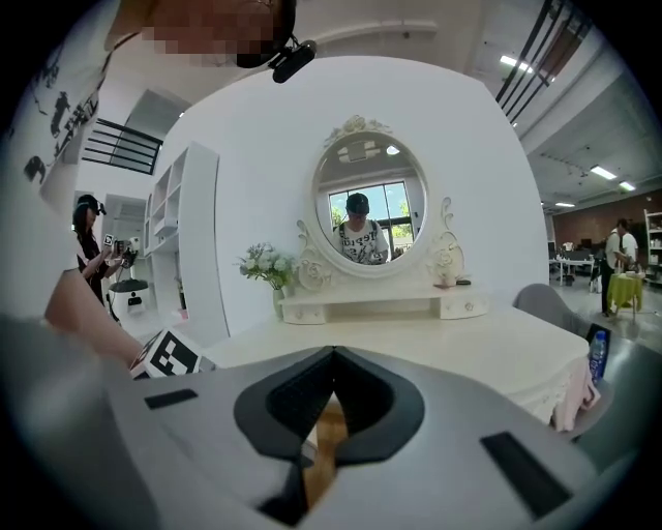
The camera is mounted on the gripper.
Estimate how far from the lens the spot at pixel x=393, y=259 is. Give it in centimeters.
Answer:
57.2 centimeters
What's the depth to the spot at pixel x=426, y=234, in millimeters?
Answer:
517 millimeters
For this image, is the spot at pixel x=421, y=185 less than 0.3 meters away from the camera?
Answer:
No
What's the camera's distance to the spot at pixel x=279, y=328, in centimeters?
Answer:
55.6 centimeters
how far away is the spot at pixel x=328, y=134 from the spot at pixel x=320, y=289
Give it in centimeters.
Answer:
70.8 centimeters
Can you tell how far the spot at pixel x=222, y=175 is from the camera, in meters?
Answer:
0.839 meters
